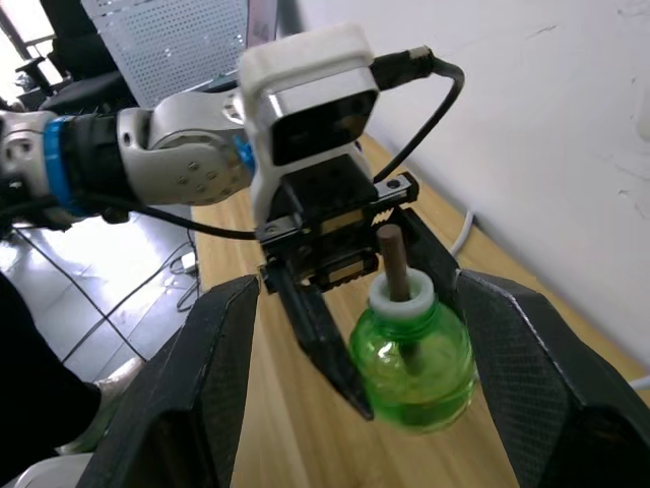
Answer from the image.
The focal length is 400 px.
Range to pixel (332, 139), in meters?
0.160
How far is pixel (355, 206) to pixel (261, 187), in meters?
0.049
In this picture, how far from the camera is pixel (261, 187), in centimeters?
19.1
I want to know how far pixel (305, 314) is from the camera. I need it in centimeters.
15.9
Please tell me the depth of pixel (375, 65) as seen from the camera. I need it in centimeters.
16.0
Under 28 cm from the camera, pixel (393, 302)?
yes
